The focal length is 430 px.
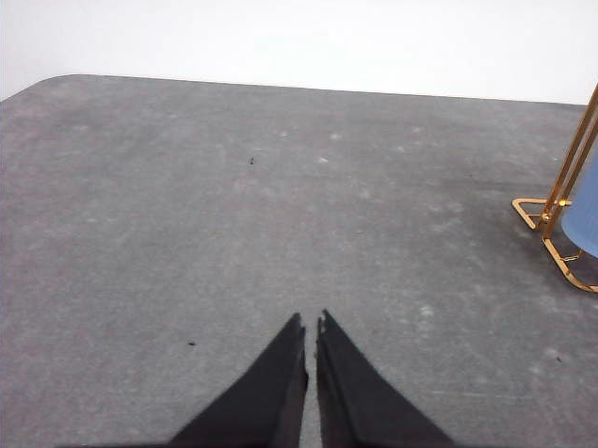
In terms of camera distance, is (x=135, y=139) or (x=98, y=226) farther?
(x=135, y=139)

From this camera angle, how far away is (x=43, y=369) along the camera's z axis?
0.237 meters

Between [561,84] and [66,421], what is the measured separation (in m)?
0.770

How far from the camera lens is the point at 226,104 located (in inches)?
24.34

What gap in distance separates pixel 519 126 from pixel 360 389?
612mm

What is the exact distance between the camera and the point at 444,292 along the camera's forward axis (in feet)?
0.993

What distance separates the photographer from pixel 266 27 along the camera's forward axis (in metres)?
0.645

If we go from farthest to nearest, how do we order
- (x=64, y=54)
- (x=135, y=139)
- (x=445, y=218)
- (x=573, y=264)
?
1. (x=64, y=54)
2. (x=135, y=139)
3. (x=445, y=218)
4. (x=573, y=264)

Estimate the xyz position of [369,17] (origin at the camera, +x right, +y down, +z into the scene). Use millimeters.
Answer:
(104, -305, 630)

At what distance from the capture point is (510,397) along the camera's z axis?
0.765ft

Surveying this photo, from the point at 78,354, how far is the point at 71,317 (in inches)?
1.24

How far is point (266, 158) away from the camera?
18.56 inches

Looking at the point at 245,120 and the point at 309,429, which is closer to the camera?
the point at 309,429

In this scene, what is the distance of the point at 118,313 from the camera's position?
10.75 inches

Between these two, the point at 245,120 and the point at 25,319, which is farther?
the point at 245,120

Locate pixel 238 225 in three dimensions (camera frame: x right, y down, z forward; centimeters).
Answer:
(-5.1, 0.1, 36.1)

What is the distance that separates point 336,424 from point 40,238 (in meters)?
0.326

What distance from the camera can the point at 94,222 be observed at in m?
0.354

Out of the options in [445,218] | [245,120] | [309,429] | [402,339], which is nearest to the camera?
[309,429]

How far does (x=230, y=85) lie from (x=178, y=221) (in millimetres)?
397

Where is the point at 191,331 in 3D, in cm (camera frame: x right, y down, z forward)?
(-6.5, 6.6, 26.3)

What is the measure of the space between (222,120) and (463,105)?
0.373 m

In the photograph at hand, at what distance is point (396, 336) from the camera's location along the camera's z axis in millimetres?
266
